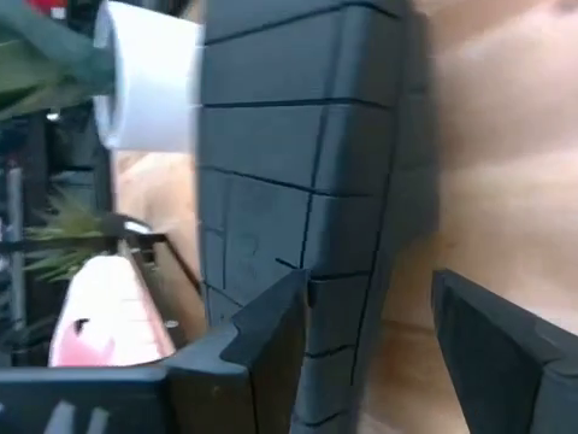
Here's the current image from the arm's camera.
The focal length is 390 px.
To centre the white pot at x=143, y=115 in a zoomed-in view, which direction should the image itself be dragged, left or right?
right
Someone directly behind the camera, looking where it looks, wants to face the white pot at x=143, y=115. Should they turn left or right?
left
